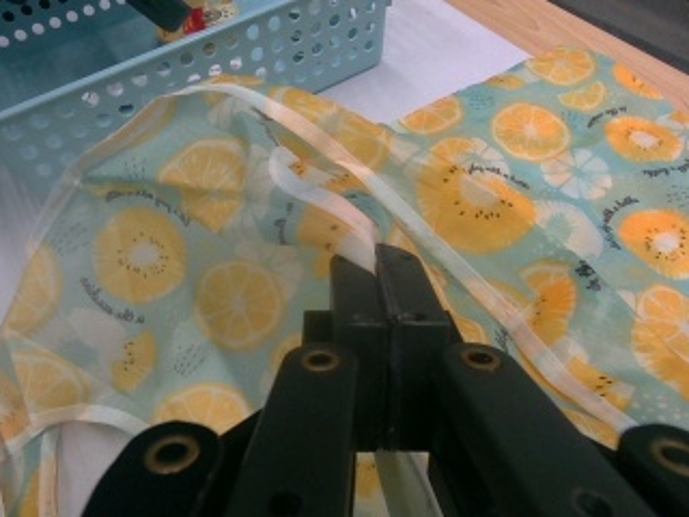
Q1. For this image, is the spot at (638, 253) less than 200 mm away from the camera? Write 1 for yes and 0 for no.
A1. 0

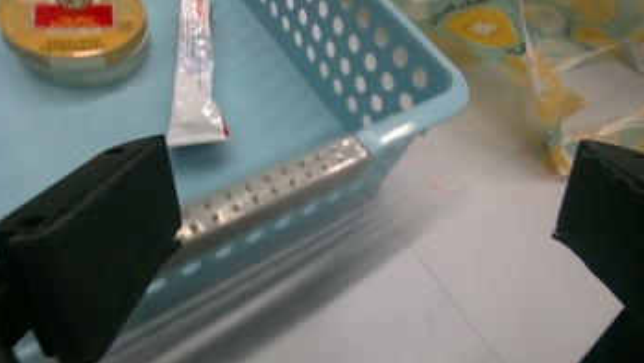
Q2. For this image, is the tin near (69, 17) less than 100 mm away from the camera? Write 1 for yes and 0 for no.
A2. 0

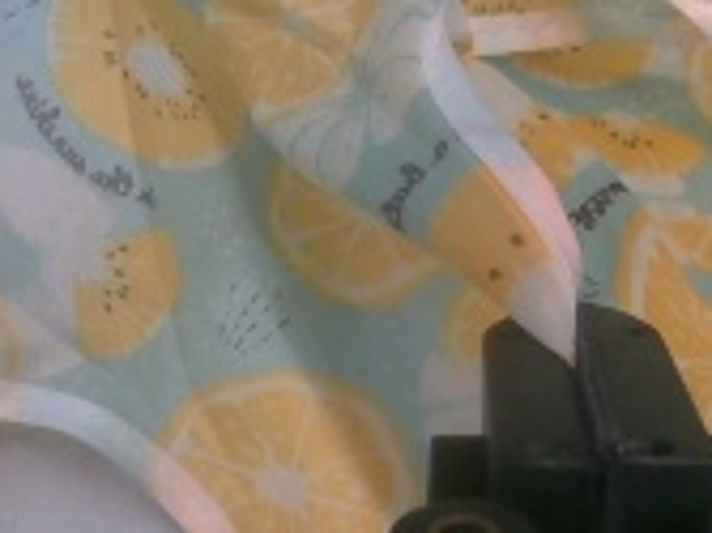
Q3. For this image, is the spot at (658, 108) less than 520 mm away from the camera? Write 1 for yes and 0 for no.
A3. 1

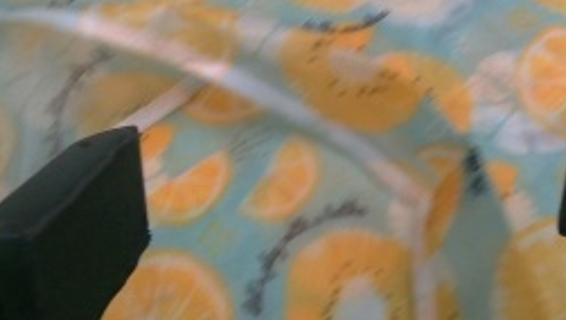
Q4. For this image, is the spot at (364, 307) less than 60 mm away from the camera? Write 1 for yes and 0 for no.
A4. 0

